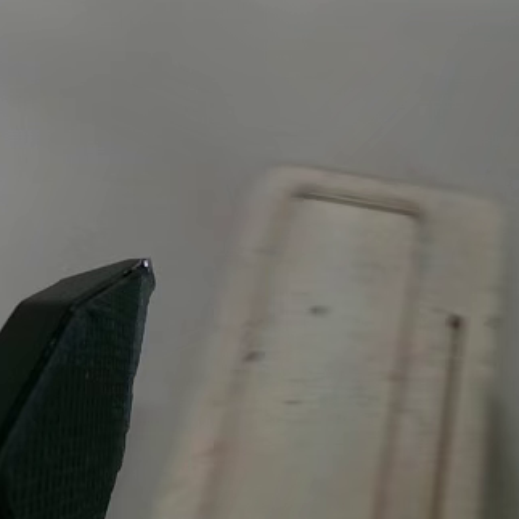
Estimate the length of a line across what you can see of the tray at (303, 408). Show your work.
True size ≈ 6.1 cm
Edges: (195, 394), (489, 433)
Size in the image = √((489 − 195)² + (433 − 394)²) = 297 px
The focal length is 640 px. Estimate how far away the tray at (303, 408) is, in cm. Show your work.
Distance from the camera = focal length × true size ÷ size in the image = 640 × 6.1 ÷ 297 = 13.1 cm
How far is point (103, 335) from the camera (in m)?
0.082
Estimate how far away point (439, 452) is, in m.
0.126
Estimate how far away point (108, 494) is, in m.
0.080
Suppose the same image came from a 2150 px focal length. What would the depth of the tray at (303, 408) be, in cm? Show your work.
Distance from the camera = focal length × true size ÷ size in the image = 2150 × 6.1 ÷ 297 = 44.2 cm
